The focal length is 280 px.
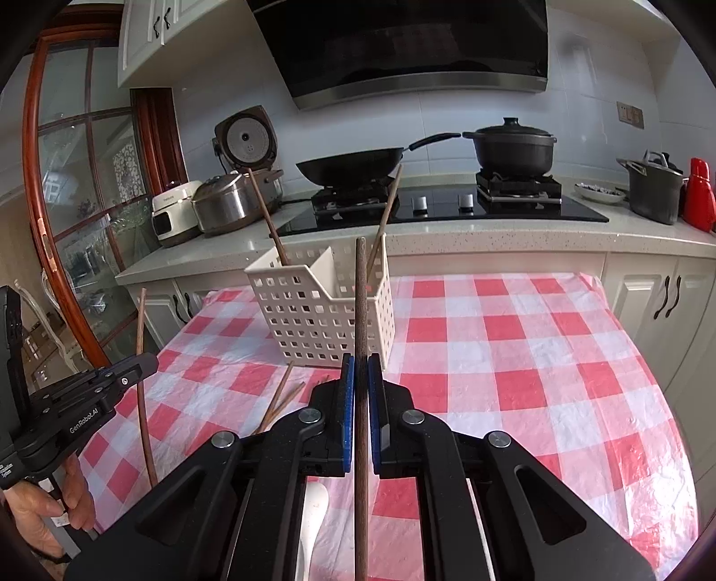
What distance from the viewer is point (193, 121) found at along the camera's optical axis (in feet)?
3.238

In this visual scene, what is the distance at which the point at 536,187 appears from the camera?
1.818 ft

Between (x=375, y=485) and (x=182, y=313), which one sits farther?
(x=182, y=313)

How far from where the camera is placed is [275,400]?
1.016 ft

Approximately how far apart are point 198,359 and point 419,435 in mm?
453

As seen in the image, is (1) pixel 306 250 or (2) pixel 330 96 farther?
(2) pixel 330 96

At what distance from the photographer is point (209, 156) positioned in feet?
3.527

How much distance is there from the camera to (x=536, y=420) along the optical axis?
0.217 metres

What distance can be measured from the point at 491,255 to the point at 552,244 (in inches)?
4.95

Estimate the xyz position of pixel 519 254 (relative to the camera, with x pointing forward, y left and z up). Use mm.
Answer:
(452, -298, 76)

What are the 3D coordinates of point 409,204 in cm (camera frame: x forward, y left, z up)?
(65.5, -12.4, 22.6)

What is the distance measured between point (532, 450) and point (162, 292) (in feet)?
3.320

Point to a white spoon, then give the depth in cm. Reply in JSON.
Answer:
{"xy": [316, 514], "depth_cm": 17.3}

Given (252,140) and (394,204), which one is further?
(252,140)

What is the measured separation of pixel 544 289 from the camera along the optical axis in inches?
16.09

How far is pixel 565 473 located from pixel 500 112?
3.533 ft

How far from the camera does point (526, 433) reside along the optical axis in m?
0.210

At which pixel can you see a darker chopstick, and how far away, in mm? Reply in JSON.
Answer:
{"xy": [360, 313], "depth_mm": 157}

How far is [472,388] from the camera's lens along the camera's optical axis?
0.910 ft
